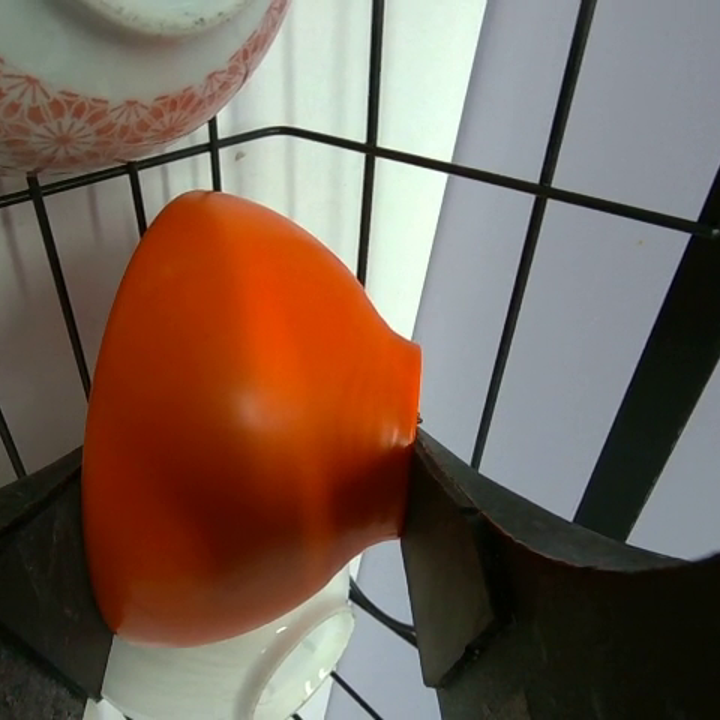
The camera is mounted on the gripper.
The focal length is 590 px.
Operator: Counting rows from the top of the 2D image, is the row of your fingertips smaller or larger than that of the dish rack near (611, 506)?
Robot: smaller
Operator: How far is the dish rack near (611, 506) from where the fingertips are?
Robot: approx 100 mm
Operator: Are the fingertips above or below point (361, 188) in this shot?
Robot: below
